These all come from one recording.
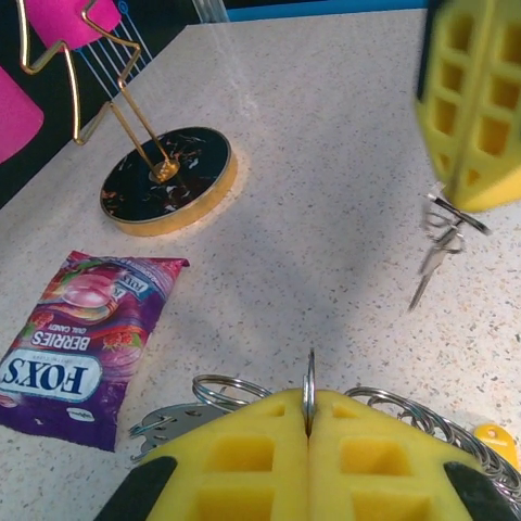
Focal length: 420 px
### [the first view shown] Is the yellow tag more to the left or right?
right

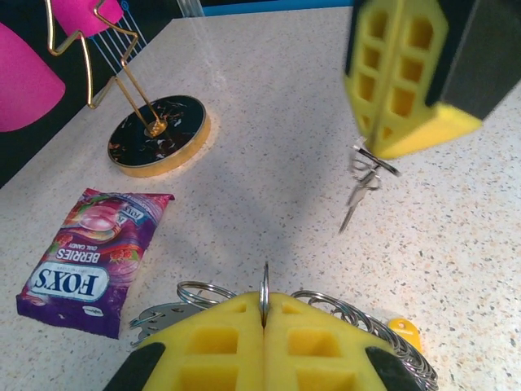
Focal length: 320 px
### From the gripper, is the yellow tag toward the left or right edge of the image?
right

